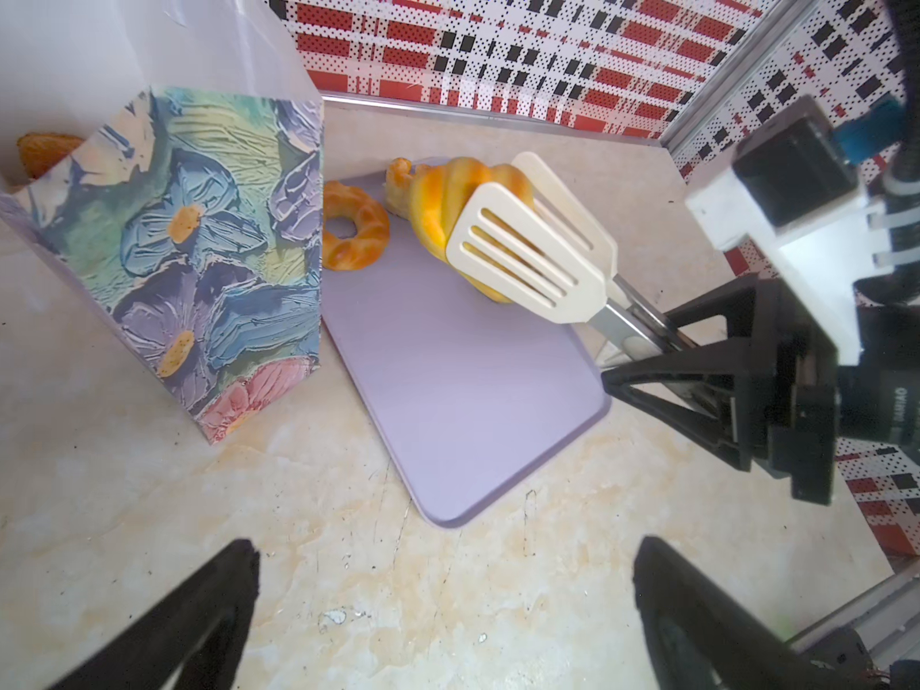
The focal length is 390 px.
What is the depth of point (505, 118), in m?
0.637
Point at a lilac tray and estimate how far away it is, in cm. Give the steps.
Position in the image: (478, 384)
Edge pixels: (374, 264), (533, 469)
Size in the image = √((533 - 374)² + (469 - 264)²) = 259 px
Actual size ≈ 27.0 cm
Distance = focal length × actual size / size in the image = 390 × 27.0 / 259 = 40.7 cm
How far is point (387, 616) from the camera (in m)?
0.317
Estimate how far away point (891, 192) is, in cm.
13.7
